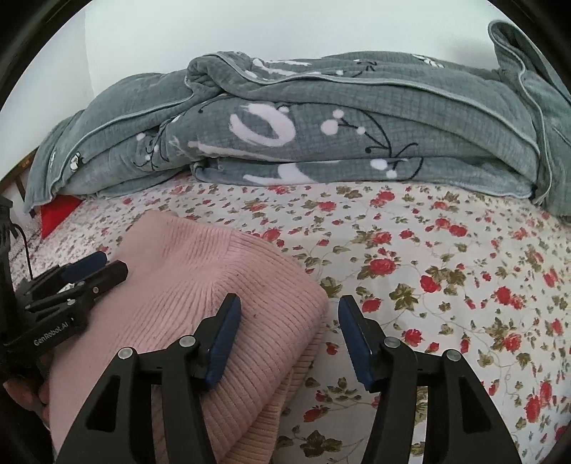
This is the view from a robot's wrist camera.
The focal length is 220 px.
the surface at (338, 285) depth:
16.6cm.
dist the surface at (459, 137) to the surface at (269, 120):
26.1cm.
sweater (x, y):
(200, 278)
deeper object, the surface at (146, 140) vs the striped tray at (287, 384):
No striped tray in this image.
